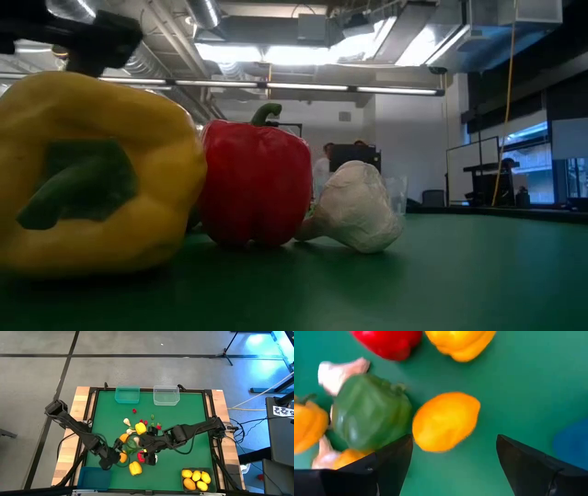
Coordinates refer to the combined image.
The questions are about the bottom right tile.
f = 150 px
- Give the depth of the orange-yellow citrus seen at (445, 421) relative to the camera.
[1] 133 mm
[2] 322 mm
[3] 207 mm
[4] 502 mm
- 1
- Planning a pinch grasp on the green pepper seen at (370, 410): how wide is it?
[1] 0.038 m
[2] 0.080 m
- 2
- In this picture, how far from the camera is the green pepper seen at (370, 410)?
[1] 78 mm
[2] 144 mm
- 2
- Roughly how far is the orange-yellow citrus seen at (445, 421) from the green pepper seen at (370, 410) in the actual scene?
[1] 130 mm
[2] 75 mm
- 2
